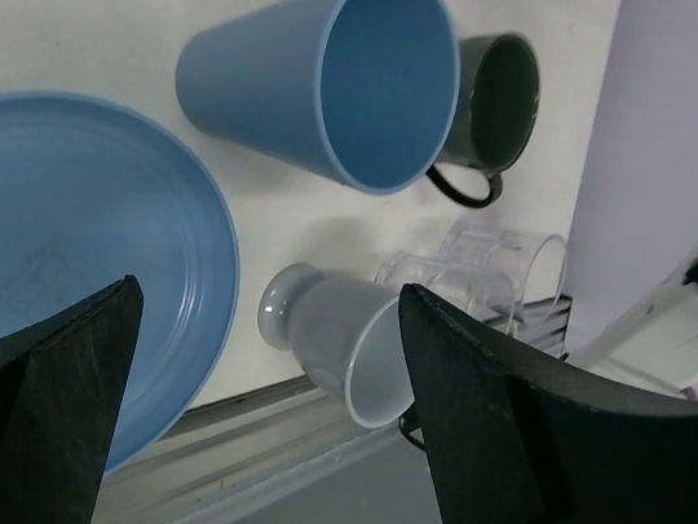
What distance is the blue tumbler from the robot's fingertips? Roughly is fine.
6 inches
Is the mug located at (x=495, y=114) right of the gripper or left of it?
Right
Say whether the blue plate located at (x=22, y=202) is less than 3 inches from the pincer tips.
No
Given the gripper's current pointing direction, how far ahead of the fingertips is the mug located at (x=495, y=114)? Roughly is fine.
9 inches
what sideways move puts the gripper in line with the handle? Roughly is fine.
Right 6 inches
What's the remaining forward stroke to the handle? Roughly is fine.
7 inches
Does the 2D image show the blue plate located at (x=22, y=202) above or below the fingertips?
Above
